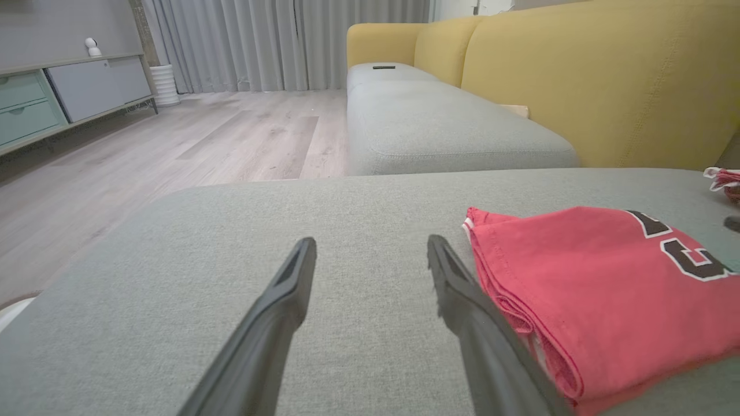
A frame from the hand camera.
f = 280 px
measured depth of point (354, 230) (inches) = 12.3
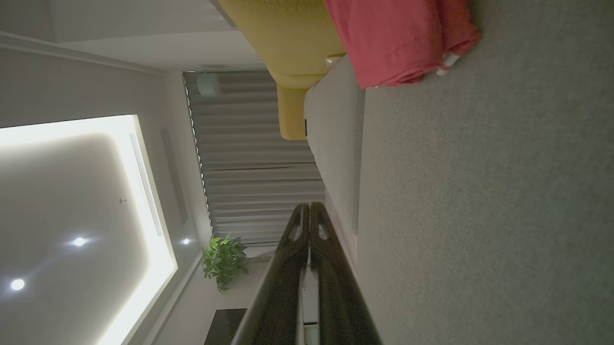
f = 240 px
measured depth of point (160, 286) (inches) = 117.6
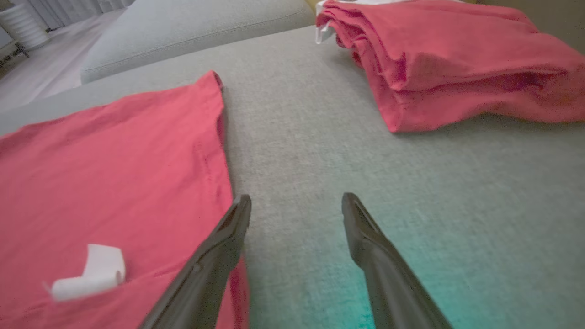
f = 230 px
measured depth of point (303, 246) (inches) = 4.2
